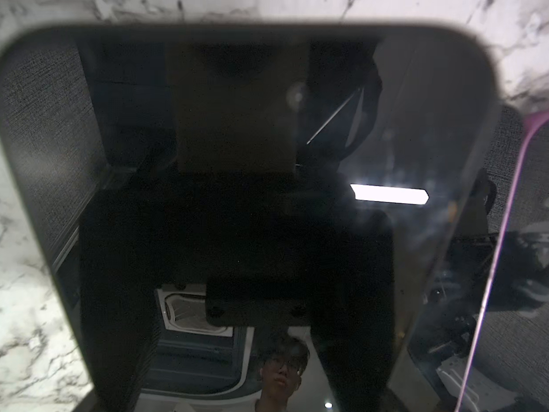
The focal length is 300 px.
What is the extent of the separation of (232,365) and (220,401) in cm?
1.5

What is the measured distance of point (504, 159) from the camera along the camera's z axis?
4.77 inches

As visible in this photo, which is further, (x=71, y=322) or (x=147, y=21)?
(x=71, y=322)

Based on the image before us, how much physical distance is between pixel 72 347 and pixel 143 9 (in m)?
0.125

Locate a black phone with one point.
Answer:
[232,104]

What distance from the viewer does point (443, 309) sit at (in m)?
0.137

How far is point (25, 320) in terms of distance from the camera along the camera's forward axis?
10.7 centimetres

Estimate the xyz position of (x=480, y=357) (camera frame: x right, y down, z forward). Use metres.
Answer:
(0.094, 0.066, 0.151)

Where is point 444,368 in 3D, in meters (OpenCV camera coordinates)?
(0.078, 0.071, 0.149)

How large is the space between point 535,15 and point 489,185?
5.6cm

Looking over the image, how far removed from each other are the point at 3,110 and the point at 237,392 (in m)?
0.109

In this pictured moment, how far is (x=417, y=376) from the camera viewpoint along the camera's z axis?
0.484ft

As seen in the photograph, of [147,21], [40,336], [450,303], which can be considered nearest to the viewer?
[147,21]

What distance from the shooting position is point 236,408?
0.072 metres

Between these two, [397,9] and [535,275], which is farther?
[535,275]

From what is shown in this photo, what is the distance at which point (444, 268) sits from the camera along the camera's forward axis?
13.1cm

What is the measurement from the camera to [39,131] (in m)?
0.090

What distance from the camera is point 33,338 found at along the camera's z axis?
11.0cm
